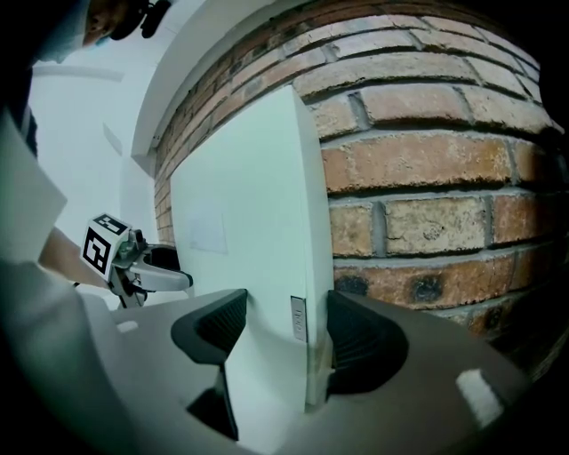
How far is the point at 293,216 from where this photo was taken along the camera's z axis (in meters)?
0.074

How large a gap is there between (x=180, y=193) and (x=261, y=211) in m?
0.134

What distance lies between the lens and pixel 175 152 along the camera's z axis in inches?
13.05

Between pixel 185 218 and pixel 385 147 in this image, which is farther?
pixel 185 218

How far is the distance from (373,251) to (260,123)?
0.455ft

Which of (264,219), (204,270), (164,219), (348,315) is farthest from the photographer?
(164,219)

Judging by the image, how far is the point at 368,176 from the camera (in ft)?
0.338

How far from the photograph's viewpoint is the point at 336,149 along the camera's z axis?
0.114 m

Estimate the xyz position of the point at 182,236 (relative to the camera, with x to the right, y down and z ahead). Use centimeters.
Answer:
(-13.1, 1.6, 14.1)

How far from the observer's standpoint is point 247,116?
0.089 m

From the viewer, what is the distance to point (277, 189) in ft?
0.256

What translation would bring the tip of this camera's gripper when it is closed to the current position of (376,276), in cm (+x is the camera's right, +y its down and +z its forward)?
(8.8, -0.4, 0.0)

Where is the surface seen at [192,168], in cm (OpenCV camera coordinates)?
(-10.7, -6.2, 12.5)

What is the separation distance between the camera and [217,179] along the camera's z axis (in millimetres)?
105

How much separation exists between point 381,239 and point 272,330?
0.382 feet

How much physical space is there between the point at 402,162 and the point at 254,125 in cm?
12.2

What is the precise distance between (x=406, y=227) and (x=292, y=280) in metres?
0.102

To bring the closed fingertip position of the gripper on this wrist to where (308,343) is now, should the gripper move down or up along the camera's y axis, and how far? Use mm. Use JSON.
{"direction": "down", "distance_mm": 26}

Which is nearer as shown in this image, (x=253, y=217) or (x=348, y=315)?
(x=348, y=315)

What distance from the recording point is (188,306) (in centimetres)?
4.9

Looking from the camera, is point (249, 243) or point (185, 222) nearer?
point (249, 243)

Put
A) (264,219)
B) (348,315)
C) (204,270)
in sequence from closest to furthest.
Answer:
(348,315) → (264,219) → (204,270)

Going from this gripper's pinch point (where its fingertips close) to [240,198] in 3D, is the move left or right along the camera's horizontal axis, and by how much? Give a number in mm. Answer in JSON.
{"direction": "left", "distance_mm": 28}

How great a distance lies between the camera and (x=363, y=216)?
0.359 ft

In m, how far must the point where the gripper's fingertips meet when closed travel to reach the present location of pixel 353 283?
0.071

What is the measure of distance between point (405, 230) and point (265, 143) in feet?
0.421

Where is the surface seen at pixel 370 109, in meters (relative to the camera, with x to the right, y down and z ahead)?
(0.077, -0.107, 0.092)
